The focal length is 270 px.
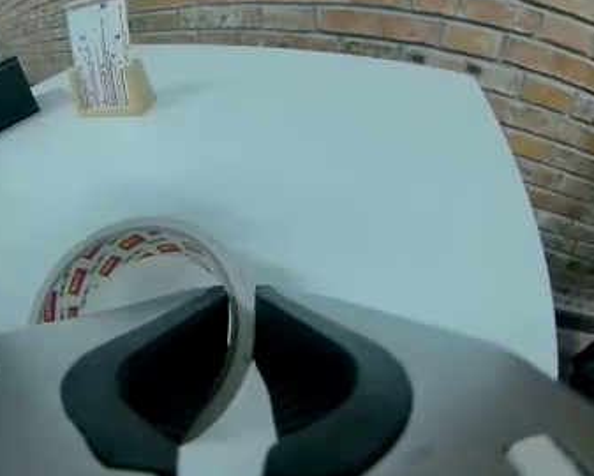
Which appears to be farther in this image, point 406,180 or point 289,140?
point 289,140

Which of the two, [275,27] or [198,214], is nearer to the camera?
[198,214]

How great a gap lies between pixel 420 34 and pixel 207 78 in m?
0.413

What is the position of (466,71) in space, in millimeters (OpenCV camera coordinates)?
(348, -292, 427)

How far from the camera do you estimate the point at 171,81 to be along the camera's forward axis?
0.326m

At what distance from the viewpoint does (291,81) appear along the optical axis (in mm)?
324

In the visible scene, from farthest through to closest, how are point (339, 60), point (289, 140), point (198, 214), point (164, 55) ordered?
1. point (164, 55)
2. point (339, 60)
3. point (289, 140)
4. point (198, 214)

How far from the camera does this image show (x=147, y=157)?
0.221m

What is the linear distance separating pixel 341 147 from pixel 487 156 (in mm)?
148

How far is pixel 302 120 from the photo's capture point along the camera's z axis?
0.263 m

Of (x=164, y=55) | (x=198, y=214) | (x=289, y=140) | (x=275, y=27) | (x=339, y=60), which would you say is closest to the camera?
(x=198, y=214)

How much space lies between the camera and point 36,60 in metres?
0.874

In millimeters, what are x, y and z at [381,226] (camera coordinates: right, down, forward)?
(59, -6, 190)

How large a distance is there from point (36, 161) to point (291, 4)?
552 mm

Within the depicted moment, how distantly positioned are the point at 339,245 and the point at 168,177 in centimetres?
15.0

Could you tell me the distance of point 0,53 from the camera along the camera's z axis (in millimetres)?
984

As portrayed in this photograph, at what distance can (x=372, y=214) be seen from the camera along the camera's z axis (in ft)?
0.642

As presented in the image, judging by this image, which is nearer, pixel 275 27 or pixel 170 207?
pixel 170 207

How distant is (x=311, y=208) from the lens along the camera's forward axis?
7.73 inches

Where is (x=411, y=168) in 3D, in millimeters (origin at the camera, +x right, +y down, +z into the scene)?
(101, -55, 225)

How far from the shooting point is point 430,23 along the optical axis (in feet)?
1.247

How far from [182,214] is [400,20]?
522 mm

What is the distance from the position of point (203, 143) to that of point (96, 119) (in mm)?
179
